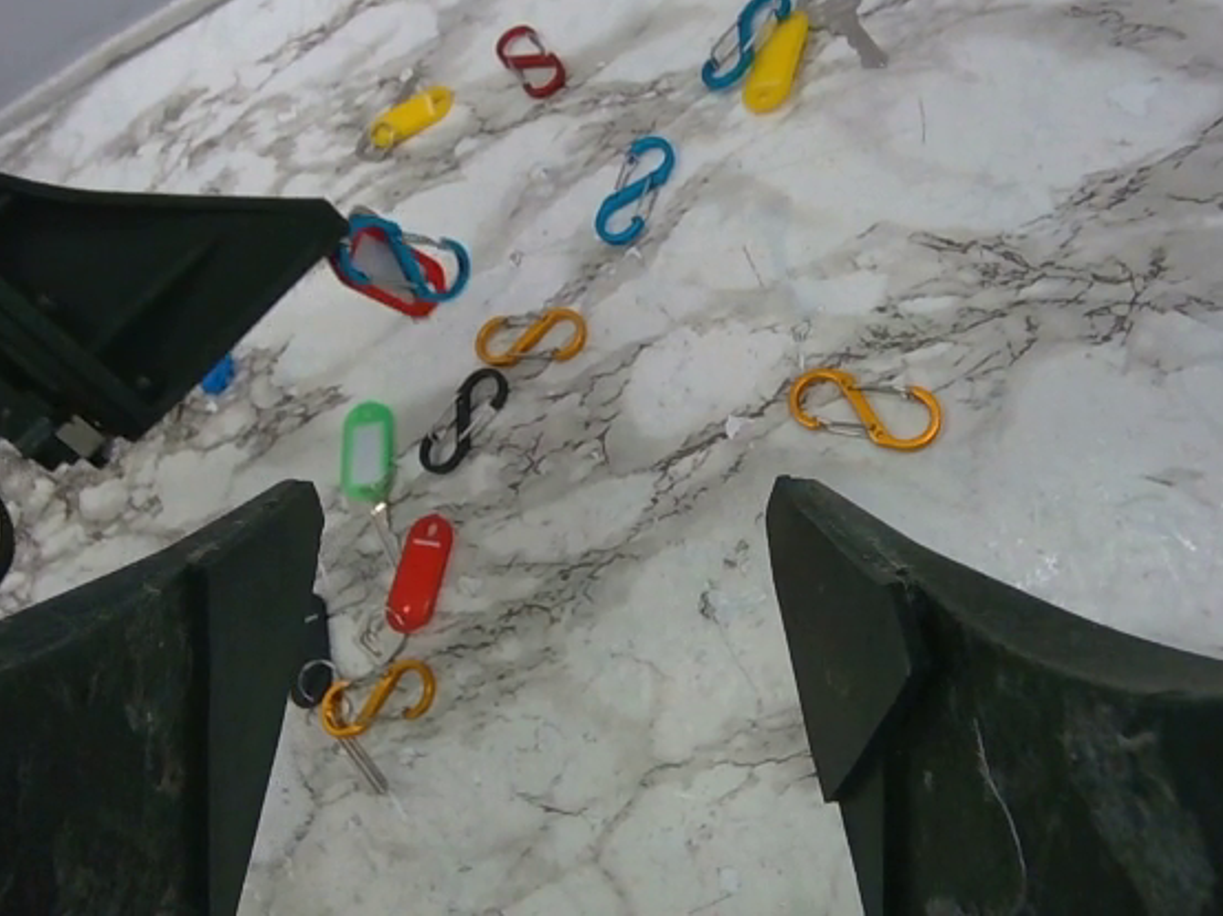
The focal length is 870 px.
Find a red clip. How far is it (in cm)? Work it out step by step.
Pixel: (418, 579)
Endpoints: (403, 633), (436, 516)
Size in the image = √((436 − 403)² + (633 − 516)²) = 122 px
Actual size ≈ 4.8 cm
Depth = focal length × actual size ÷ size in the image = 870 × 4.8 ÷ 122 = 34.2 cm
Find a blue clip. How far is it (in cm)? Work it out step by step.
Pixel: (630, 188)
Endpoints: (610, 241), (661, 138)
Size in the image = √((661 − 610)² + (241 − 138)²) = 115 px
Actual size ≈ 5.0 cm
Depth = focal length × actual size ÷ size in the image = 870 × 5.0 ÷ 115 = 37.8 cm
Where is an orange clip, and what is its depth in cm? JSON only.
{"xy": [530, 325], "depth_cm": 37.7}
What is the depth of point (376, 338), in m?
0.415
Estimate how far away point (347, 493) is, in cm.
38.0
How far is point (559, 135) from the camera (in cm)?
40.7
